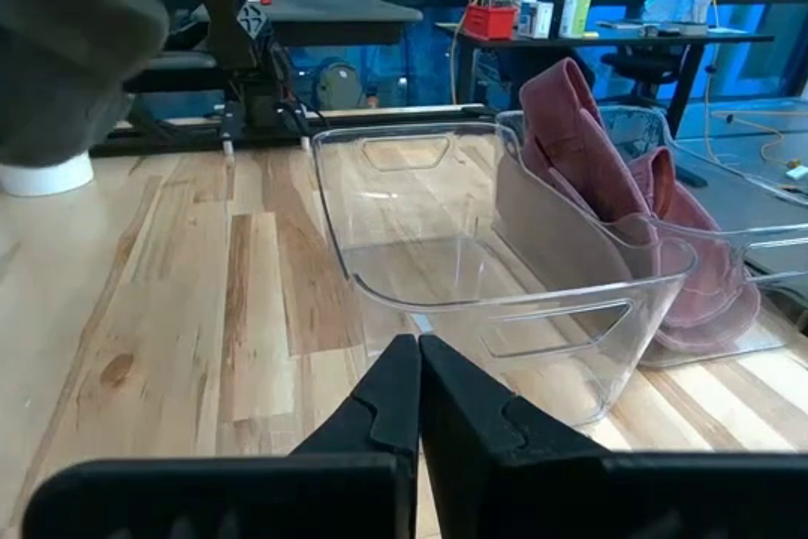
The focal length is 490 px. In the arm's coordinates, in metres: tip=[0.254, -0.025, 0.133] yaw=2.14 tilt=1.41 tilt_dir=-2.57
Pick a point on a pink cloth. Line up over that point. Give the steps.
Pink cloth: at (615, 187)
Spot straight below the gripper: below the image
Error right in the image ≈ 0.138 m
Error up in the image ≈ 0.201 m
Image right, in the arm's axes = (cos(yaw), sin(yaw)) = (cos(2.14), sin(2.14)) = (-0.539, 0.842)
Image up, in the arm's axes = (-sin(yaw), cos(yaw)) = (-0.842, -0.539)
Move = error right · image right + error up · image up = 0.138 · (-0.539, 0.842) + 0.201 · (-0.842, -0.539) = (-0.244, 0.008) m
Goal = tip + move = (0.254, -0.025) + (-0.244, 0.008) = (0.010, -0.017) m
Length of the move = √((-0.244)² + 0.008²) = 0.244 m
Lined up already (within 0.02 m)? 0.244 ≥ 0.02, so no
